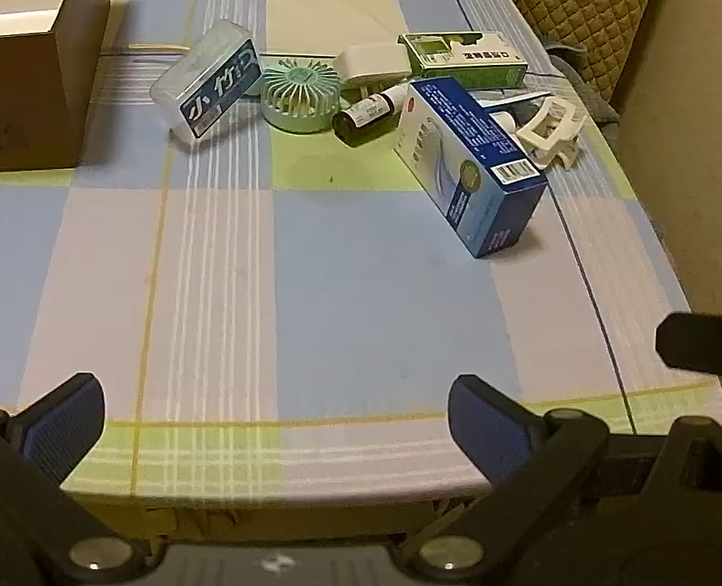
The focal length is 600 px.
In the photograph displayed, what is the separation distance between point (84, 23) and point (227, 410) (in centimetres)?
32.0

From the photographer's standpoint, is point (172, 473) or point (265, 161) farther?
point (265, 161)

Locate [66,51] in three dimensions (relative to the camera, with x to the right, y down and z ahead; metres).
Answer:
(-0.192, -0.158, 0.336)

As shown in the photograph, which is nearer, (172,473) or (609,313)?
(172,473)

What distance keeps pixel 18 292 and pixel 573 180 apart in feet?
1.413

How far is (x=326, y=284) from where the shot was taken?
0.375 m

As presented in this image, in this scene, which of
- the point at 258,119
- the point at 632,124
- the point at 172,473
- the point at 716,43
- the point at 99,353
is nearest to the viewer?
the point at 172,473

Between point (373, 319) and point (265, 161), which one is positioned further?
point (265, 161)

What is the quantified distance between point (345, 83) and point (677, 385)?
0.345 m

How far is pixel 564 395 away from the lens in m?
0.357

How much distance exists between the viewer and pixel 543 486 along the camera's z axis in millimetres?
79

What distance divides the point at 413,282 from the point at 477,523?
12.60 inches

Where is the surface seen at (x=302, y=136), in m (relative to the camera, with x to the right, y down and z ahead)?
(-0.045, -0.122, 0.453)

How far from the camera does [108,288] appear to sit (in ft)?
1.126

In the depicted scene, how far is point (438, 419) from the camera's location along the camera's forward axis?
0.335 meters

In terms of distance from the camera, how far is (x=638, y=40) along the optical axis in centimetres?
105.1

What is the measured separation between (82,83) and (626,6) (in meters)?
0.943

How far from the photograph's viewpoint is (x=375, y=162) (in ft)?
1.475

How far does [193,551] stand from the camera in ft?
0.202

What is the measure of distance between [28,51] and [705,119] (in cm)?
103.7

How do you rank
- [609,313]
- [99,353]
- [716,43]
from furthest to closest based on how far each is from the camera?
[716,43]
[609,313]
[99,353]

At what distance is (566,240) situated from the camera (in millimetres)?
434

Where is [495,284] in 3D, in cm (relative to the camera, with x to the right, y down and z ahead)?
(9.1, -0.4, 39.8)
